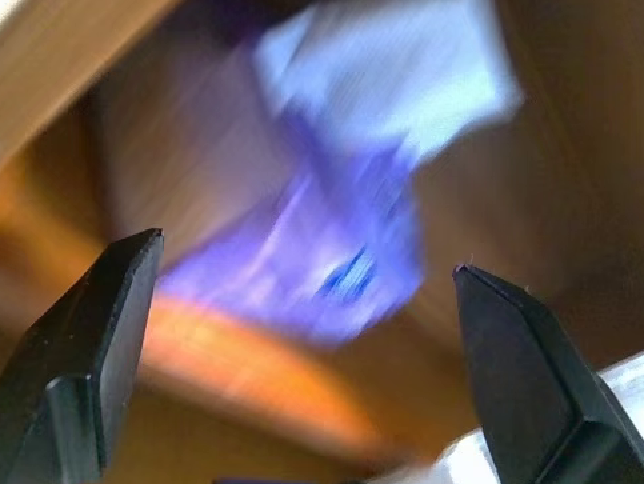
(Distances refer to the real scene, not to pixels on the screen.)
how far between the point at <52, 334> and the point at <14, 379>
0.9 centimetres
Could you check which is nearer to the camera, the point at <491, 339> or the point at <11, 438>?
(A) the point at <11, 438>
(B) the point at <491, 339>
A
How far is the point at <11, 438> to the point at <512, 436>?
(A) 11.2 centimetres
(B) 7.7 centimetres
B
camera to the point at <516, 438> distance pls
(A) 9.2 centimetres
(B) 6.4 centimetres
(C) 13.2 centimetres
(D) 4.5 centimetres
A
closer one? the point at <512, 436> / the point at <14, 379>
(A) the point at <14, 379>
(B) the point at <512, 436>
A
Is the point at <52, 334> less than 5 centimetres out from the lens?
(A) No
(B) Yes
A
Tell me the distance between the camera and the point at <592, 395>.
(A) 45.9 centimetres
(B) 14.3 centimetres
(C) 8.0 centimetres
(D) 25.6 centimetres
C
